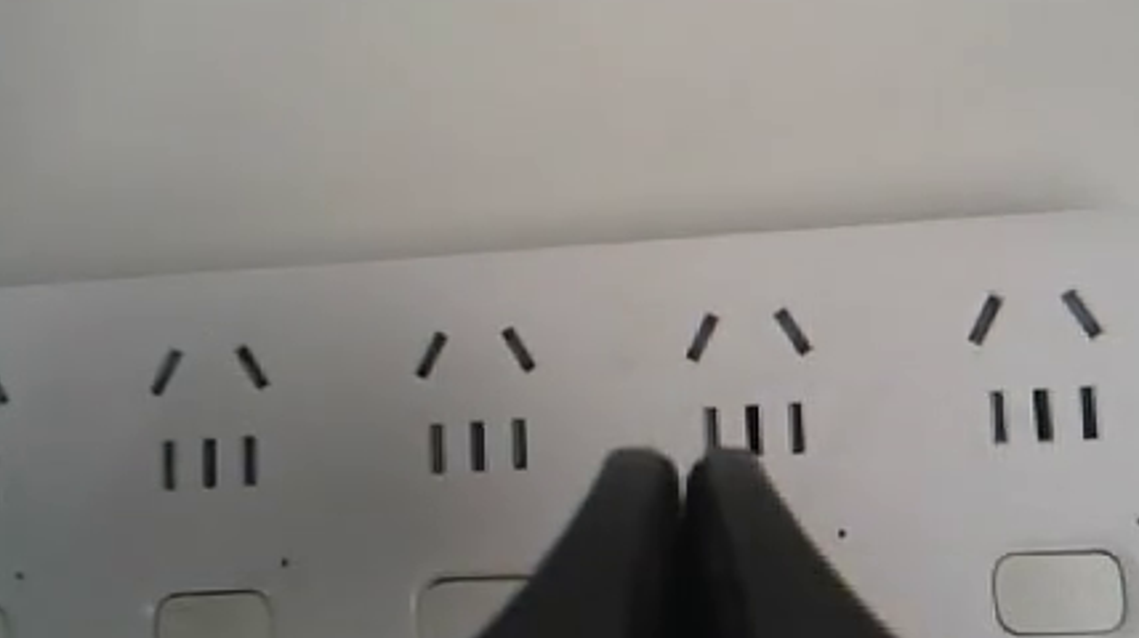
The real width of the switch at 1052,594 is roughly 1 cm.
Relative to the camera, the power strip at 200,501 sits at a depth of 20 cm.
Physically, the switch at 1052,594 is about 2 cm in length.
